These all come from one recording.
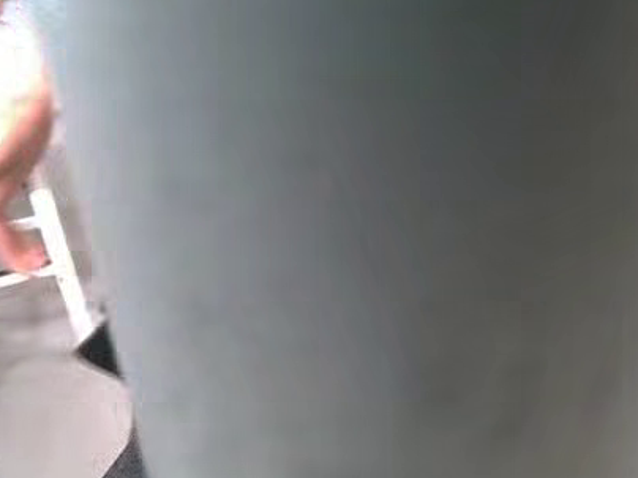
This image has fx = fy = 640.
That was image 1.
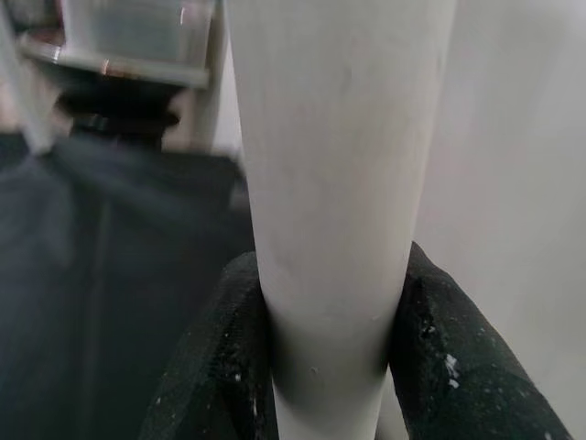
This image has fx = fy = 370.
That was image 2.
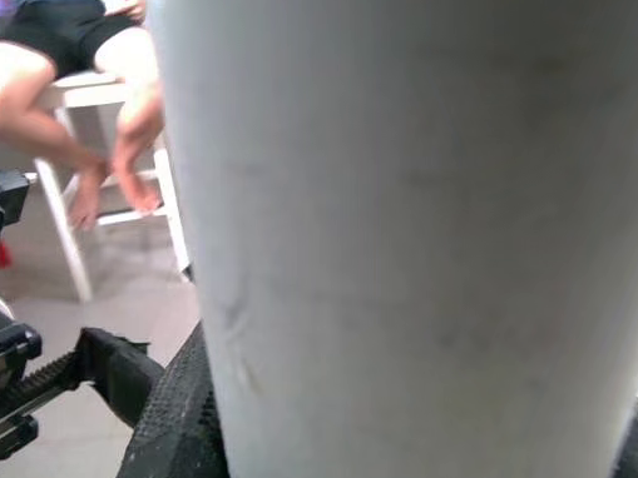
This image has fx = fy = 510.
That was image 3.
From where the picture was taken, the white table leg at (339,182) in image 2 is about fifty-five millimetres away.
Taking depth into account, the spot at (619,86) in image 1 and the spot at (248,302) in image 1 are twenty-eight millimetres apart.
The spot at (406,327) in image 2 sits sixty-nine millimetres from the camera.
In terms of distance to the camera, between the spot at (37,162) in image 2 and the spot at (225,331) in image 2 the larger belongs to the spot at (37,162) in image 2.
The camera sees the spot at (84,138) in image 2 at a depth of six hundred sixty millimetres.
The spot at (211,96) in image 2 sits eight hundred fifty millimetres from the camera.
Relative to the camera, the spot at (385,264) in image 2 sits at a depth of sixty-three millimetres.
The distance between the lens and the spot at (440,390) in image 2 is fifty-seven millimetres.
